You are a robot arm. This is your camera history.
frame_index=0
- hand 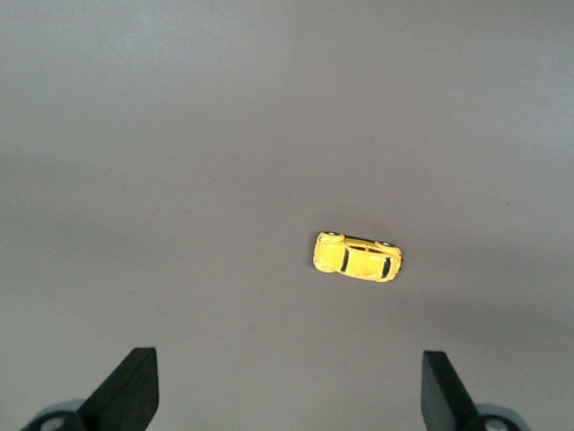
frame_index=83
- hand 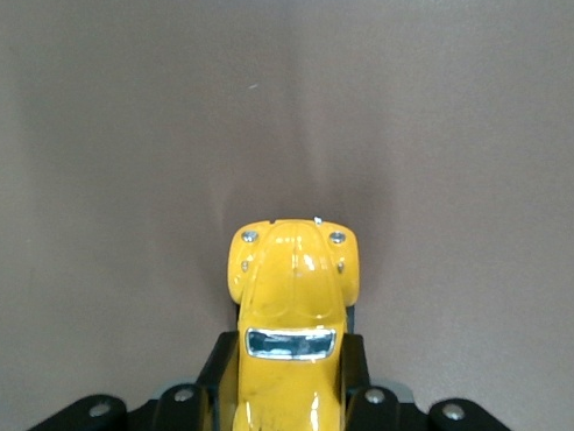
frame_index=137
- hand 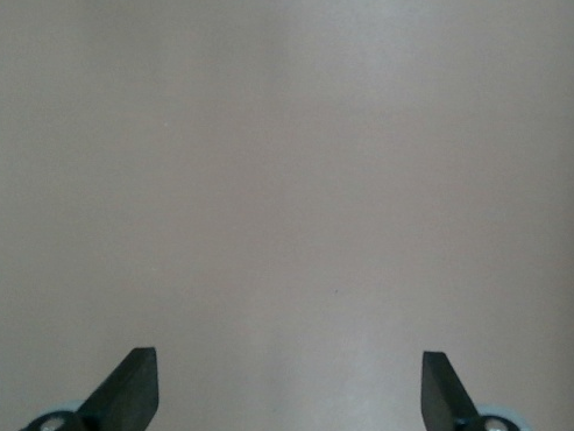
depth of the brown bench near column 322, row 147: 40.7 centimeters
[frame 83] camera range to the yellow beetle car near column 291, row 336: 14.9 centimeters
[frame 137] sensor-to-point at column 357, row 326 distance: 42.4 centimeters
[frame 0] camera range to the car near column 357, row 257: 52.3 centimeters
